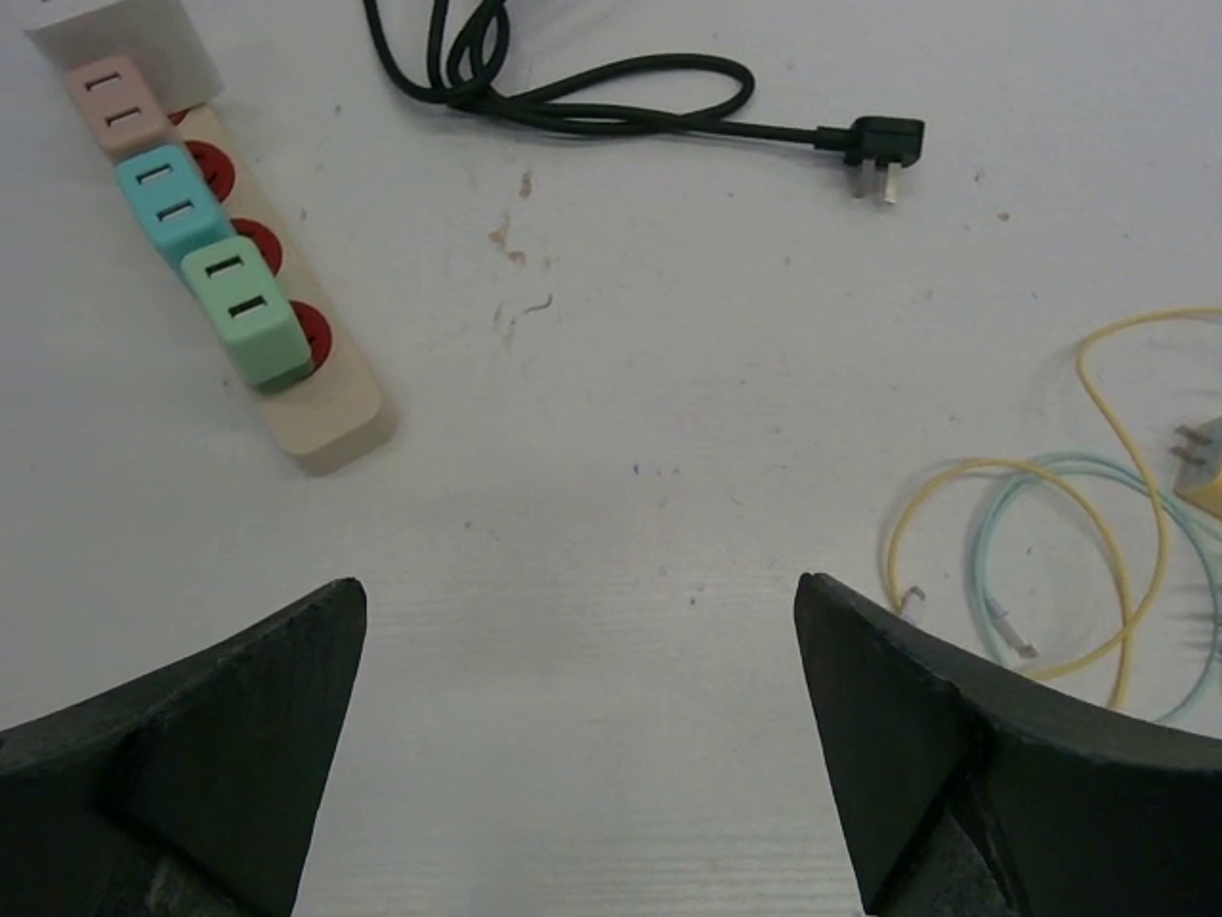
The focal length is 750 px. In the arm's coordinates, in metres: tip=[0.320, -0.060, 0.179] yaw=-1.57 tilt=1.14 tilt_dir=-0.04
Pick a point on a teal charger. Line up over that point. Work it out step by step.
Teal charger: at (176, 209)
Where the gripper would land: (562, 642)
Offset right in the picture ≈ -0.142 m
Offset up in the picture ≈ 0.144 m
Picture right, in the arm's axes = (cos(yaw), sin(yaw)) = (cos(-1.57), sin(-1.57)) = (0.001, -1.000)
Picture up, in the arm's axes = (-sin(yaw), cos(yaw)) = (1.000, 0.001)
Move = offset right * picture right + offset up * picture up = -0.142 * (0.001, -1.000) + 0.144 * (1.000, 0.001) = (0.144, 0.142) m
New position = tip + move = (0.320, -0.060) + (0.144, 0.142) = (0.464, 0.082) m
Length of the move = sqrt(0.144^2 + 0.142^2) = 0.202 m
Lined up before moving (within 0.02 m)? 0.202 >= 0.02, so no
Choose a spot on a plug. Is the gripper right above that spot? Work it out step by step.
Plug: at (881, 144)
Where the gripper would land: (562, 642)
Offset right in the picture ≈ 0.150 m
Offset up in the picture ≈ 0.236 m
Picture right, in the arm's axes = (cos(yaw), sin(yaw)) = (cos(-1.57), sin(-1.57)) = (0.001, -1.000)
Picture up, in the arm's axes = (-sin(yaw), cos(yaw)) = (1.000, 0.001)
Move = offset right * picture right + offset up * picture up = 0.150 * (0.001, -1.000) + 0.236 * (1.000, 0.001) = (0.236, -0.150) m
New position = tip + move = (0.320, -0.060) + (0.236, -0.150) = (0.556, -0.210) m
Length of the move = sqrt(0.236^2 + (-0.150)^2) = 0.280 m
Lined up (within 0.02 m)? 0.280 >= 0.02, so no
